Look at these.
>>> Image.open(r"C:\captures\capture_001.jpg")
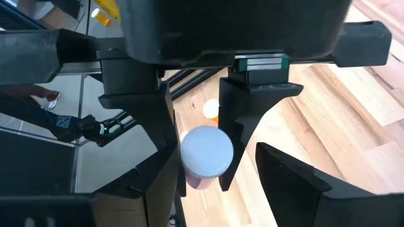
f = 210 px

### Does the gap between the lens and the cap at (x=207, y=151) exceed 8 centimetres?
Yes

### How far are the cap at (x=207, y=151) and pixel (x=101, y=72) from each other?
The estimated distance from pixel (x=101, y=72) to the cap at (x=207, y=151) is 6.3 centimetres.

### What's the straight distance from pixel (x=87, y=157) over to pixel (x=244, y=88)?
The distance of pixel (x=87, y=157) from pixel (x=244, y=88) is about 255.3 centimetres.

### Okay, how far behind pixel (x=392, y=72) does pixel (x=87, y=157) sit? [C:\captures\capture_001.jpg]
Along the optical axis, pixel (x=87, y=157) is offset behind pixel (x=392, y=72) by 190.0 centimetres.

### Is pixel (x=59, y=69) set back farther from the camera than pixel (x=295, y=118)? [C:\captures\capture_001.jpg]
No

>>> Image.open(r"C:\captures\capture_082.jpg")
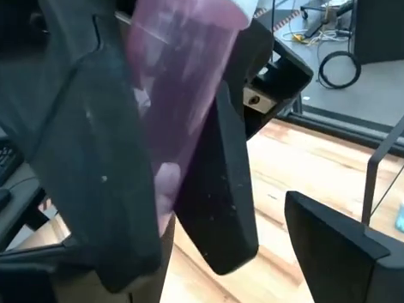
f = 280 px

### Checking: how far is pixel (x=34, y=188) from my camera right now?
Seen from the camera, pixel (x=34, y=188) lies at a depth of 65.7 centimetres.

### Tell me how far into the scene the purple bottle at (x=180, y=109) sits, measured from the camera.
Along the camera's viewing axis, the purple bottle at (x=180, y=109) is 6.2 centimetres out.

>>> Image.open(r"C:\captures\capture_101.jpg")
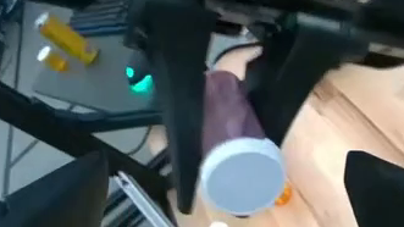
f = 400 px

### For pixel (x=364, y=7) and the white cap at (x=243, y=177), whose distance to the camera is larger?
Of pixel (x=364, y=7) and the white cap at (x=243, y=177), the camera is farther from pixel (x=364, y=7).

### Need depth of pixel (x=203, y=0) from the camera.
Seen from the camera, pixel (x=203, y=0) lies at a depth of 14.0 centimetres.

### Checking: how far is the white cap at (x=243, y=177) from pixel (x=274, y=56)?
The vector from the white cap at (x=243, y=177) to pixel (x=274, y=56) has a length of 6.0 centimetres.

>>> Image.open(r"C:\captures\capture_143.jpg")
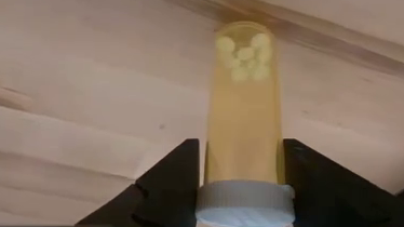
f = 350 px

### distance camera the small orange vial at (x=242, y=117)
The small orange vial at (x=242, y=117) is at a depth of 9.9 centimetres.

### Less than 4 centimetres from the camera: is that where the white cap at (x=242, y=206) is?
No

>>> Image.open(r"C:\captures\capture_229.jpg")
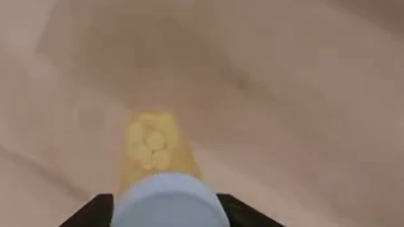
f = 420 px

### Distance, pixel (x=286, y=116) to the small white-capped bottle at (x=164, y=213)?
Going straight from pixel (x=286, y=116) to the small white-capped bottle at (x=164, y=213) covers 11.2 centimetres.

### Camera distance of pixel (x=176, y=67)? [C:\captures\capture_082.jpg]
The distance from the camera to pixel (x=176, y=67) is 5.8 centimetres.

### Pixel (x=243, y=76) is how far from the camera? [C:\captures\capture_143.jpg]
Pixel (x=243, y=76) appears at a camera distance of 10.7 centimetres.

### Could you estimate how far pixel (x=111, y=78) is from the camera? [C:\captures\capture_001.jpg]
Pixel (x=111, y=78) has a depth from the camera of 9.1 centimetres.

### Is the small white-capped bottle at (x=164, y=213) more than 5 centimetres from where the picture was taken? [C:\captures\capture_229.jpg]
Yes

